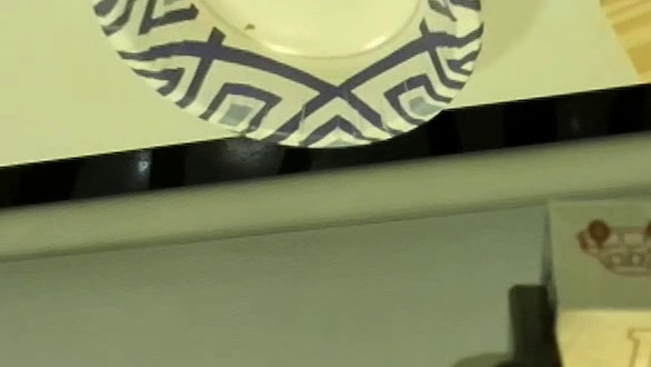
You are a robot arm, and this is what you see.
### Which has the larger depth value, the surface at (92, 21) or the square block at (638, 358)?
The surface at (92, 21).

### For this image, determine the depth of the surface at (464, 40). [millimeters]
About 322 mm.

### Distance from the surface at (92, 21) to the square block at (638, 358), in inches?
About 12.7 in.

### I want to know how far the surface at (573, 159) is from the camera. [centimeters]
About 44.9 cm.

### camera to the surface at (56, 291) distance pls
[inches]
About 21.5 in.

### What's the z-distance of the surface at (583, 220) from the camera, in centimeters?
About 15.6 cm.

